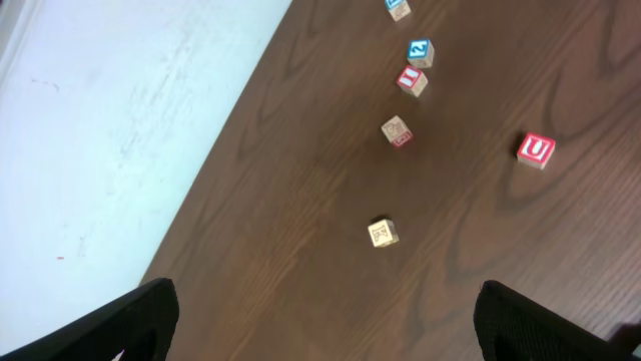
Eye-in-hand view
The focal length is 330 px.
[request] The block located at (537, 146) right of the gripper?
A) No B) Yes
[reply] B)
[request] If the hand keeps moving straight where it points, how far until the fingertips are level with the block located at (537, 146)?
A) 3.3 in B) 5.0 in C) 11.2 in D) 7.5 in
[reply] C)
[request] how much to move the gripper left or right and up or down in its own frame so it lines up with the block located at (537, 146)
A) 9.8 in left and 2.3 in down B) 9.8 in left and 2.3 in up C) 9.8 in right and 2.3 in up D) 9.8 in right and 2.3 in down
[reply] D)
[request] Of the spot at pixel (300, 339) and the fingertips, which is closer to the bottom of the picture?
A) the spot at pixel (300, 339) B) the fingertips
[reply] A)
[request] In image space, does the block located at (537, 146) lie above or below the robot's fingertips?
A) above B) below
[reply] A)
